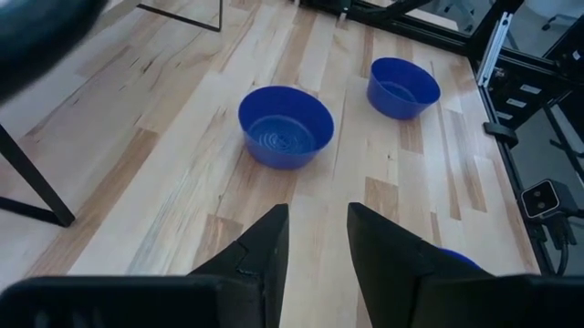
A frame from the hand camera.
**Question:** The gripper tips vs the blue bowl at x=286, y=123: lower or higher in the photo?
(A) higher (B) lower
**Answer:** B

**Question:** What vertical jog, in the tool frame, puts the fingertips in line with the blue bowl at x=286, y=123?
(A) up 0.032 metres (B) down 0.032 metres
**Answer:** B

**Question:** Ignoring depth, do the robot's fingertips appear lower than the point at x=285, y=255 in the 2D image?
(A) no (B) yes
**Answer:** A

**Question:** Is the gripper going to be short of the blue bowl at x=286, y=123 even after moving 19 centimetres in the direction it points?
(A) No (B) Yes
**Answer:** B

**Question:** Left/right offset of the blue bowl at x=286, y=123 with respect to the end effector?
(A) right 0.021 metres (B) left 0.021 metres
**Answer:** B

